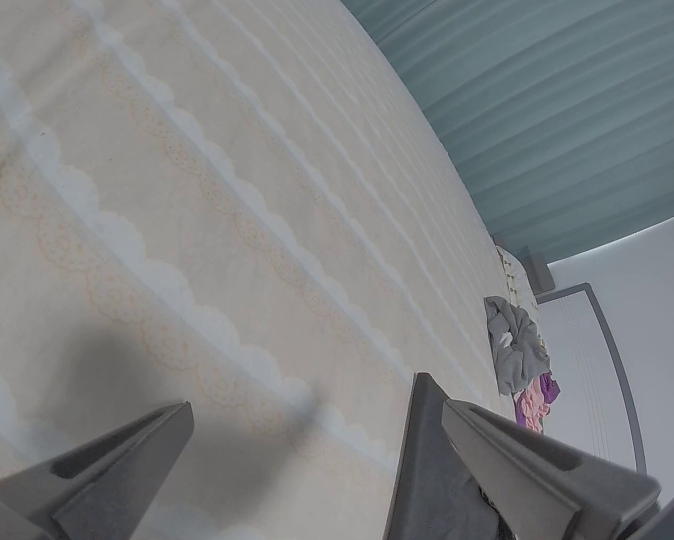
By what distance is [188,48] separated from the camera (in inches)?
5.98

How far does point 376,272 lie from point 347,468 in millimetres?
160

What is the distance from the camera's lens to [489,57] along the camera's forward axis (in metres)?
1.05

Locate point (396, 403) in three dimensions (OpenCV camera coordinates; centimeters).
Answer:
(4.9, 10.8, 21.0)

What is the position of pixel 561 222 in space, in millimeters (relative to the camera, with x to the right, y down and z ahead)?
(1420, -302, 1464)

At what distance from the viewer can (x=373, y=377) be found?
0.647 ft

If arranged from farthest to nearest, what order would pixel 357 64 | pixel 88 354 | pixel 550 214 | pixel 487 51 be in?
1. pixel 550 214
2. pixel 487 51
3. pixel 357 64
4. pixel 88 354

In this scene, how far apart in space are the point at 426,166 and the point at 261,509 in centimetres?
67.6

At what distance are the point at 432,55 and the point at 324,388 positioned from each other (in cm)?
155.4

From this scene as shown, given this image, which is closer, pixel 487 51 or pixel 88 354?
pixel 88 354

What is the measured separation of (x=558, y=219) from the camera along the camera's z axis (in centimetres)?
146.3

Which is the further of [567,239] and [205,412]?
[567,239]

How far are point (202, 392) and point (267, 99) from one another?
0.22 m

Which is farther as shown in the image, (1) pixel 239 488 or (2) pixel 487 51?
(2) pixel 487 51

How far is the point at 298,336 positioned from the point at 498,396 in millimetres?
537

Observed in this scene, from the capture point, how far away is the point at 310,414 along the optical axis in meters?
0.14

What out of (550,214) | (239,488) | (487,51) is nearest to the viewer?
(239,488)

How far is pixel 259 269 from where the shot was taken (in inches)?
5.86

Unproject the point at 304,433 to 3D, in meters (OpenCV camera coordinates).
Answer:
(-0.017, 0.088, 0.135)

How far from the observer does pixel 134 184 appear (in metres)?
0.10

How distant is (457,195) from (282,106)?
31.41 inches

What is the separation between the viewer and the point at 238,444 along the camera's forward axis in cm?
10.5

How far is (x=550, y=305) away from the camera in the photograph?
138.4 centimetres
